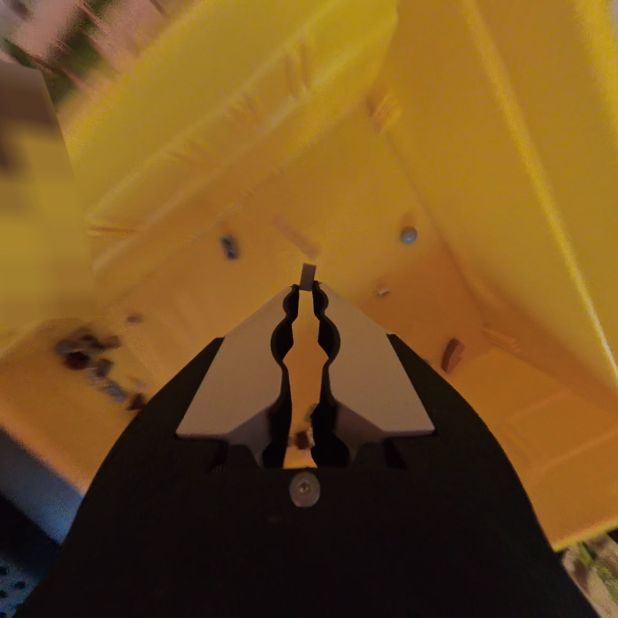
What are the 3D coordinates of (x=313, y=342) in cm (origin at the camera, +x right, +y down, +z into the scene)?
(0.3, 2.4, 19.0)

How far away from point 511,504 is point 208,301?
0.577ft

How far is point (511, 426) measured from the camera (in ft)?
0.504

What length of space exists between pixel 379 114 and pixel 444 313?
12.9cm

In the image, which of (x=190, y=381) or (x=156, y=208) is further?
(x=156, y=208)

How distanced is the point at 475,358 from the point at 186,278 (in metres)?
0.213

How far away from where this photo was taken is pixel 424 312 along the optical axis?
0.183 metres

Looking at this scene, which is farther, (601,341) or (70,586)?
(601,341)

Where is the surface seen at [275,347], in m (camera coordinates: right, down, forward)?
(-0.012, 0.014, 0.093)

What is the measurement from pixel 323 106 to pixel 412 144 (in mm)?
50

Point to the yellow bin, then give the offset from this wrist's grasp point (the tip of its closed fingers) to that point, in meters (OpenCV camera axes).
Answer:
(501,167), offset (0.075, -0.041, -0.055)

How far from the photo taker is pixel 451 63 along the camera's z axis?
0.295ft

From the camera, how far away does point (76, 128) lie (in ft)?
0.206

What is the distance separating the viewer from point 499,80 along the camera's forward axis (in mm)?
80

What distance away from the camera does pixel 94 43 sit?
0.139m

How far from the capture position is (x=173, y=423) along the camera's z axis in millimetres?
66

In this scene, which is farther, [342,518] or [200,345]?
[200,345]

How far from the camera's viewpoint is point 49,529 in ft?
0.797
